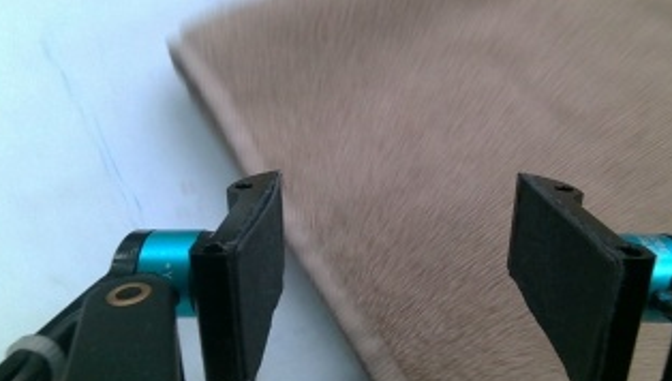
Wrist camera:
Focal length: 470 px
### The surface at (544,356) is how far from the surface at (249,41)? A rough figure will do. Say it as you would aloud.
Fifteen centimetres

### Camera-wise, the surface at (591,232) or the surface at (382,178), which is closer?
The surface at (591,232)

### When you look at this picture and think about how far things are from the camera, which would you say is nearer, the surface at (103,187) or the surface at (493,369)?
The surface at (493,369)

### Let me check the distance from the surface at (606,61) to the surface at (493,369). A rough figure will do. Say it as you would aloud.
Fifteen centimetres

### For the log: distance between the surface at (591,232) and the surface at (382,178)? A rough figure will do. Say it as you would aloud.
Nine centimetres

### Is the surface at (249,41) less than 40 centimetres from the camera?
Yes

